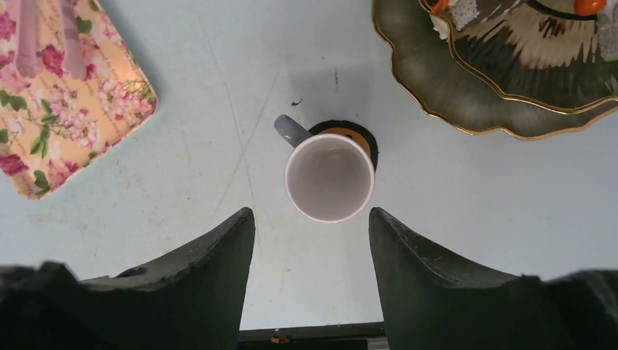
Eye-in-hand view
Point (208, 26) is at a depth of 32.0cm.
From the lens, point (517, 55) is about 26.6cm away.
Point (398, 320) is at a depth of 9.6cm.
